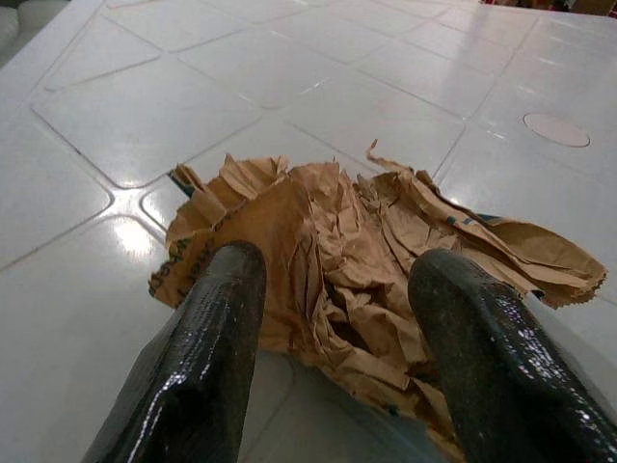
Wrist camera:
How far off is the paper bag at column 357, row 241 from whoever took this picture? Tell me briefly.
Roughly 14.1 cm.

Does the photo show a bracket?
Nope.

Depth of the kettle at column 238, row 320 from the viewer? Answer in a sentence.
I don't see any kettle in this image.

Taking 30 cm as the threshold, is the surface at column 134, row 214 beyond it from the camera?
Nope.

